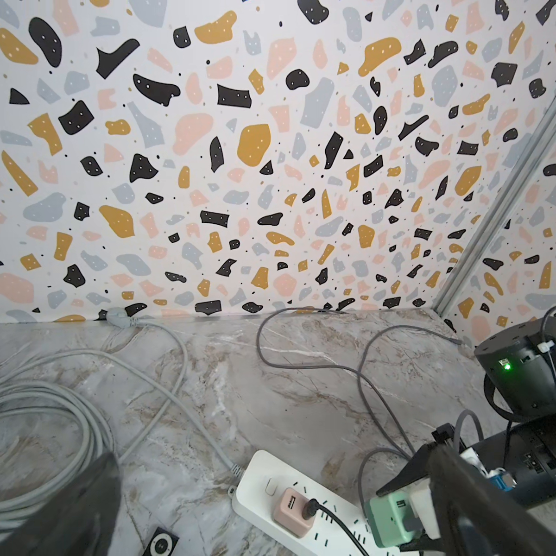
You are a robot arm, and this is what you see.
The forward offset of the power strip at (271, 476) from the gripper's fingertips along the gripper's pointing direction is 20 centimeters.
